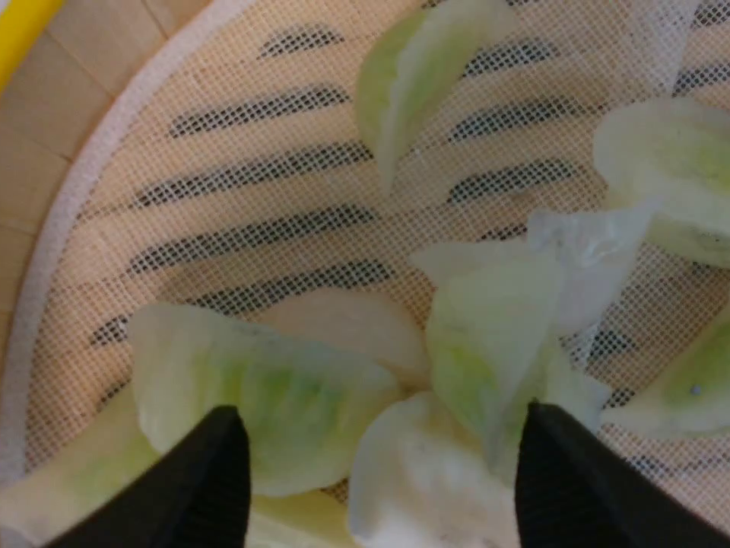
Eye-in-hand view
- the spot at pixel (523, 299) range from camera: 126 mm
- the spot at pixel (523, 299)–the spot at pixel (130, 221) distance: 85 mm
- greater camera distance (the spot at pixel (370, 263), the spot at pixel (200, 408)): the spot at pixel (370, 263)
